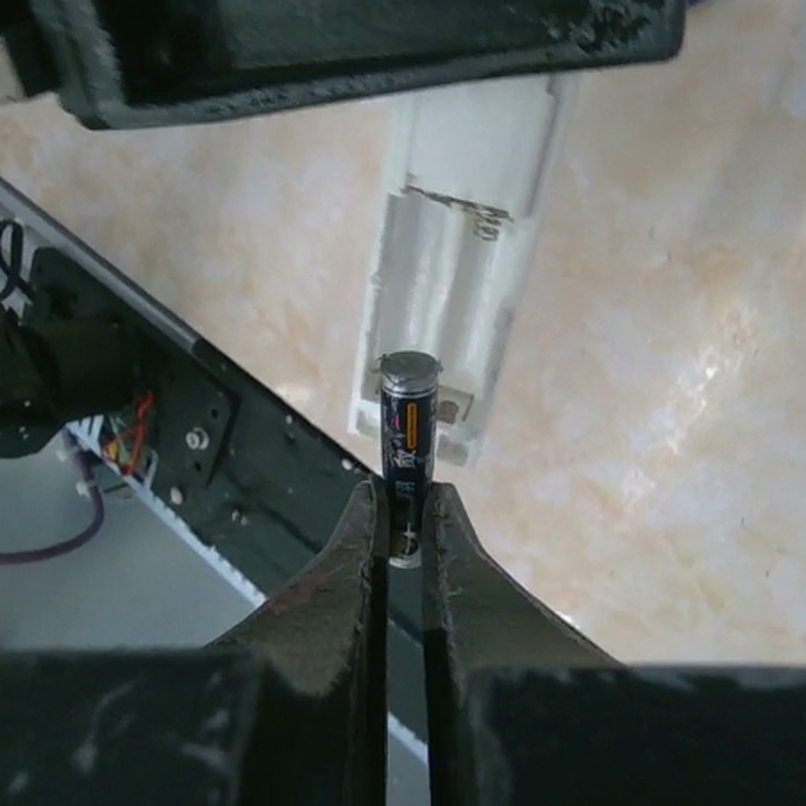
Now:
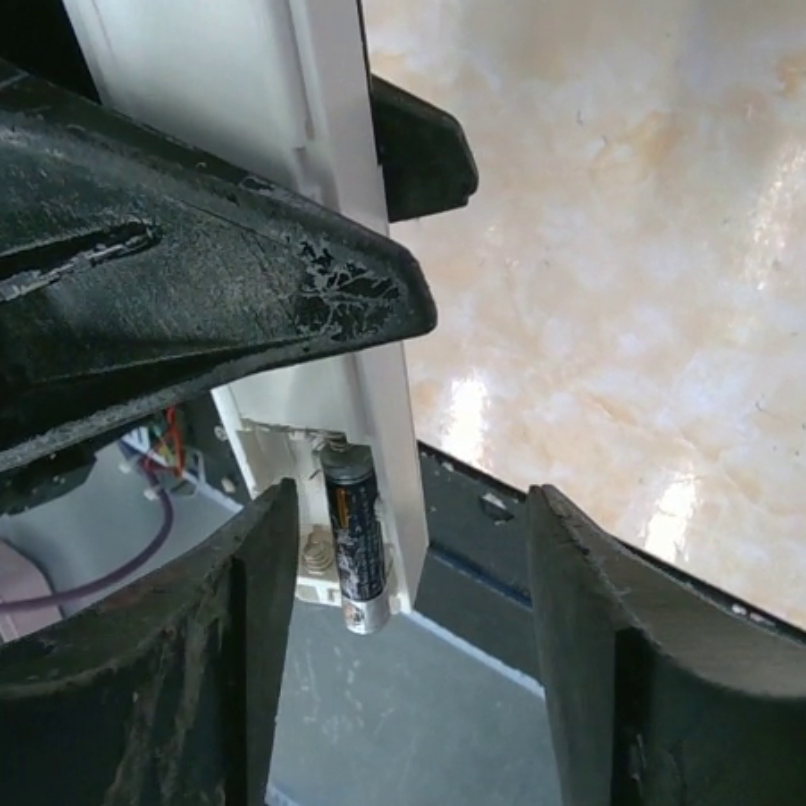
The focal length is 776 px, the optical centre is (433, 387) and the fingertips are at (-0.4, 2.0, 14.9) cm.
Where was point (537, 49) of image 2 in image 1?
[630, 166]
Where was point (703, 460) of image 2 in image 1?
[677, 564]
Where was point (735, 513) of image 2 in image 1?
[694, 620]
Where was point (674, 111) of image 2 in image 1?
[737, 248]
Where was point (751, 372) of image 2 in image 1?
[744, 490]
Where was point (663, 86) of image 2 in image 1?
[734, 226]
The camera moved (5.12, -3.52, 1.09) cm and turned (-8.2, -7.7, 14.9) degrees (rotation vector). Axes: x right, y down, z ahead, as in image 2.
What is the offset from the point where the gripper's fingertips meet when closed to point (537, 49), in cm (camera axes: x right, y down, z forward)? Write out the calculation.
Match in image 1: (630, 166)
Lens distortion: small
Without the rotation = (630, 166) rotated by (8.2, 7.7, -14.9) degrees = (673, -34)
Shift in x = 673 - 537 = 136 px
Pixels from centre = 673 - 433 = 240 px
Depth = (focal length * move right - pixels from centre * move ahead) / shift = (776 * 5.12 - 240 * 1.09) / 136 = (3973.12 - 261.6) / 136 = 3711.52 / 136 = 27.3 cm
Right of the camera = (x - centre x) * depth / focal length = (537 - 433) * 27.3 / 776 = 3.7 cm
Down from the camera = (y - centre y) * depth / focal length = (49 - 387) * 27.3 / 776 = -11.9 cm
Offset = (right, down, depth) - fingertips = (3.7, -11.9, 27.3) - (-0.4, 2.0, 14.9) = (4.1, -13.9, 12.4) cm
Between the fingers? no
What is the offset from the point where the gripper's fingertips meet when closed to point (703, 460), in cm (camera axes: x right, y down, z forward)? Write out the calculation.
Match in image 1: (677, 564)
Lens distortion: small
Without the rotation = (677, 564) rotated by (8.2, 7.7, -14.9) degrees = (816, 373)
Shift in x = 816 - 703 = 113 px
Pixels from centre = 816 - 433 = 383 px
Depth = (focal length * move right - pixels from centre * move ahead) / shift = (776 * 5.12 - 383 * 1.09) / 113 = (3973.12 - 417.47) / 113 = 3555.65 / 113 = 31.5 cm
Right of the camera = (x - centre x) * depth / focal length = (703 - 433) * 31.5 / 776 = 11.0 cm
Down from the camera = (y - centre y) * depth / focal length = (460 - 387) * 31.5 / 776 = 3.0 cm
Offset = (right, down, depth) - fingertips = (11.0, 3.0, 31.5) - (-0.4, 2.0, 14.9) = (11.4, 1.0, 16.6) cm
Between the fingers? no
